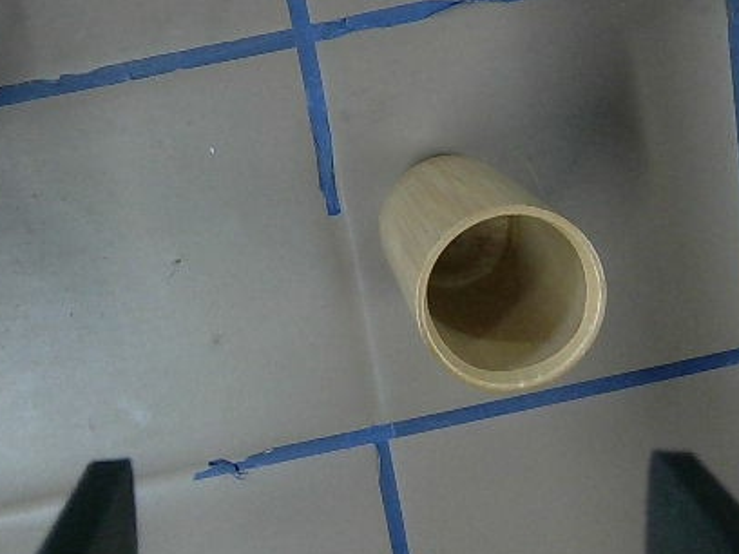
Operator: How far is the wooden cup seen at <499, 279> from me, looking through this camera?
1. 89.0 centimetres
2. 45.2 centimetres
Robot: 2
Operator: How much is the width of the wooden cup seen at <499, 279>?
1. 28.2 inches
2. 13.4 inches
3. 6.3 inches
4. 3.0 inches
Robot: 4
